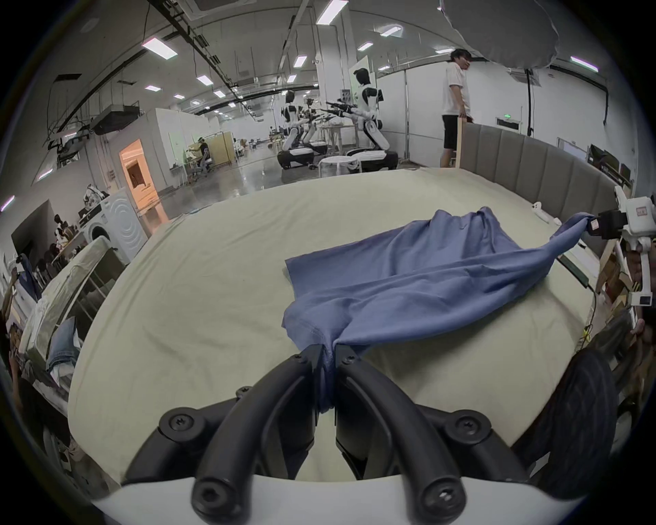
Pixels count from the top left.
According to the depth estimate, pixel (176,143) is 452.6 cm from the camera.
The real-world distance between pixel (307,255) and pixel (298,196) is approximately 46.4 cm.
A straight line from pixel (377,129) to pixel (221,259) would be 269.2 cm long.
